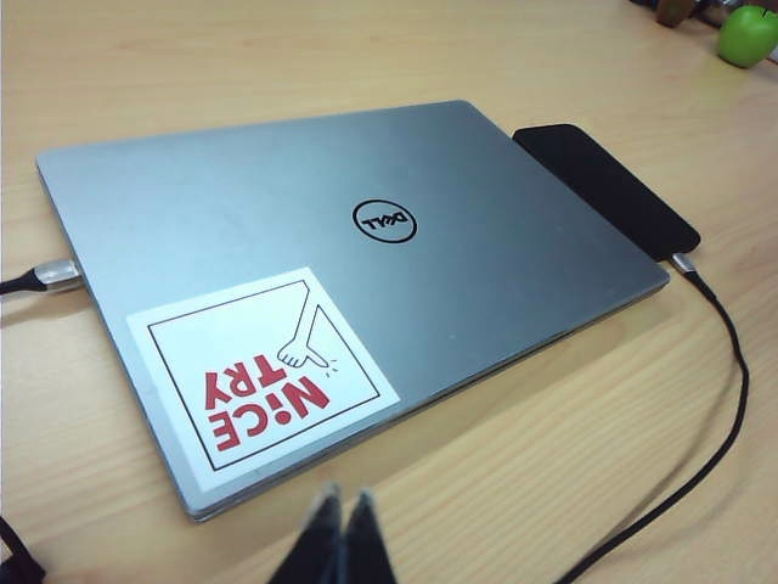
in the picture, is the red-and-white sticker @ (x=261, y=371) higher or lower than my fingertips higher
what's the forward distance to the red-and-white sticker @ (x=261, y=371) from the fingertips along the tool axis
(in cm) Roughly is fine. 13
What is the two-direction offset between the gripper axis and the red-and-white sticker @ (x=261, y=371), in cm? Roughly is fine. left 5; down 7
